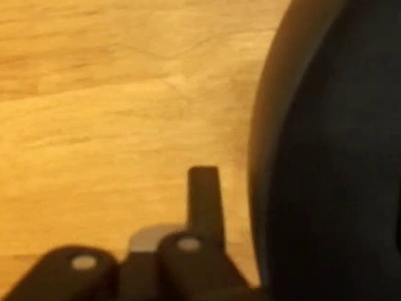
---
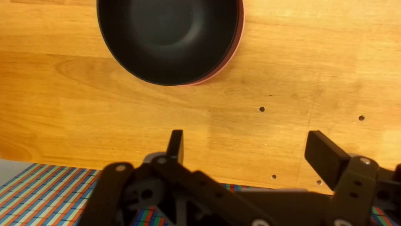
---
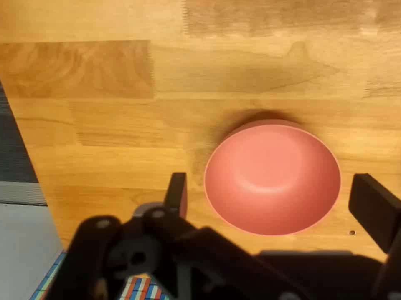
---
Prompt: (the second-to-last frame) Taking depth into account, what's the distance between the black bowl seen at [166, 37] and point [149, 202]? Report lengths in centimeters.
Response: 28.9 centimetres

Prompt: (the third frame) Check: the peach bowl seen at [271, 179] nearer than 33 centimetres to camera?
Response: no

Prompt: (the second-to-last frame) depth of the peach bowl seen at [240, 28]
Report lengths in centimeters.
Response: 30.4 centimetres

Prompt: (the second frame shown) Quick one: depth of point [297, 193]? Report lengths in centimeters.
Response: 9.5 centimetres

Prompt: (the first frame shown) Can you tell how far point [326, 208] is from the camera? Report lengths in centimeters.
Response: 21.5 centimetres

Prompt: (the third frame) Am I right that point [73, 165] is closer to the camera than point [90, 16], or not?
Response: no

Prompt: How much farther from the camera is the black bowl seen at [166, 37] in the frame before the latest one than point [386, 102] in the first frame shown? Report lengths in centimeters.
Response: 14.1 centimetres

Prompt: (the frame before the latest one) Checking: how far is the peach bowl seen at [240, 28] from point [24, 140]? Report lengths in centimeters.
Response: 45.8 centimetres

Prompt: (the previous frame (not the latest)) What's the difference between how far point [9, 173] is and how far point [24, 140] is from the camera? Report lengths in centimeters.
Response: 63.0 centimetres

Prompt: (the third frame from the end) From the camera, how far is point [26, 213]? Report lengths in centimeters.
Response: 31.6 centimetres

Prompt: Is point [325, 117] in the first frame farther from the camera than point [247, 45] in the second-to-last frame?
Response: no

